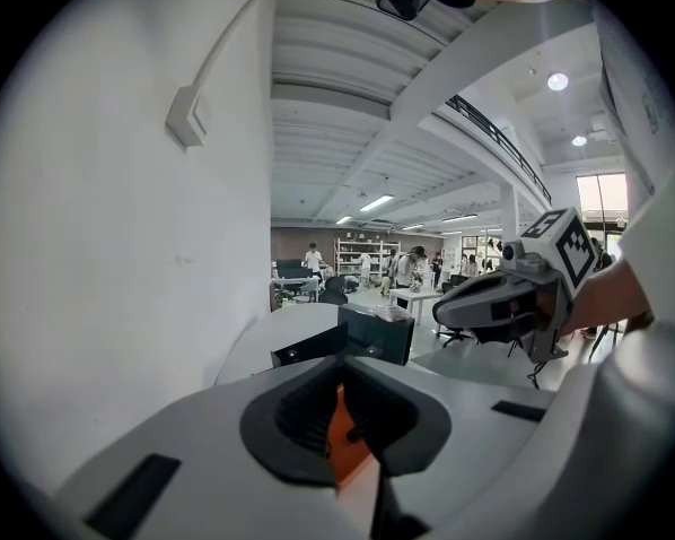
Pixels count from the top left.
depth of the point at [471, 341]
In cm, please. 203.0 centimetres.
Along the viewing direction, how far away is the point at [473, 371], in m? 1.410 metres.
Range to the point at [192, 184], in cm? 27.4 centimetres.
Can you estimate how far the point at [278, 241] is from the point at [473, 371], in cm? 479.0 centimetres.
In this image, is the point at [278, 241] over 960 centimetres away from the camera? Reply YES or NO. NO.
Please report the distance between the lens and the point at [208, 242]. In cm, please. 38.2 centimetres.
